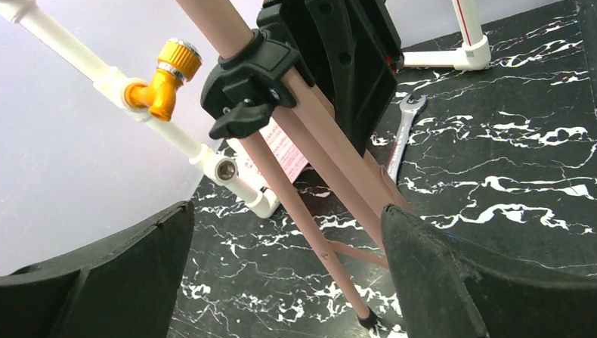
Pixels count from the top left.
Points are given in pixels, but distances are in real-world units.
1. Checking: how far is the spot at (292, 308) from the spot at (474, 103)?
~38.9 cm
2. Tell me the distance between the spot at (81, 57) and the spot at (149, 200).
~39.3 cm
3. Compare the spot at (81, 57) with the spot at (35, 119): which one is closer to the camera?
The spot at (81, 57)
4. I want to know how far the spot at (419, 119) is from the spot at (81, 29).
~62.6 cm
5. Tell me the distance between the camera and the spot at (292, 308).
~43.4 cm
